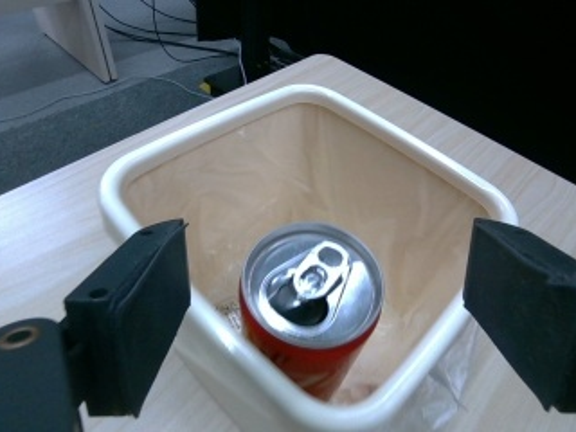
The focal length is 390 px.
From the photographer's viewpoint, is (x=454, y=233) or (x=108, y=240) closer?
(x=454, y=233)

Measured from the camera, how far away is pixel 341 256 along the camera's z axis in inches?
6.00

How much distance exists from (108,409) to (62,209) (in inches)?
13.03

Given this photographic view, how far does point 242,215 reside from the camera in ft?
0.901

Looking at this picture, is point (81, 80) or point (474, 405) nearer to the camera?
point (474, 405)

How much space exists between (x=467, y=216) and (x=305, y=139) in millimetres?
115

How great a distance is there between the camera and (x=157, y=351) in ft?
0.257

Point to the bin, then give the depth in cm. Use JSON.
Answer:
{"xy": [188, 135], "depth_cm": 20.1}

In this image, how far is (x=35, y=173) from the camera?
121.7 centimetres

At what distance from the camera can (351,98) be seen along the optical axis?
509 mm

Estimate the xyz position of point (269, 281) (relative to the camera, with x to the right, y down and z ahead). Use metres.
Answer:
(-0.007, 0.025, 0.148)

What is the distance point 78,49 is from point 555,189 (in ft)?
5.622

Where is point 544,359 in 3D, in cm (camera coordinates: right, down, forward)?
(4.7, 2.6, 7.0)

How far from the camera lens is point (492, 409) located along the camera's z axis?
271 millimetres

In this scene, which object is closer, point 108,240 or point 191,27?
point 108,240

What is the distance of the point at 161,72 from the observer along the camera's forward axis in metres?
1.617

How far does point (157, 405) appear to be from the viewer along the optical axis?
0.834 ft

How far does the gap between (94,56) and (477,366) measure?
165.1 centimetres
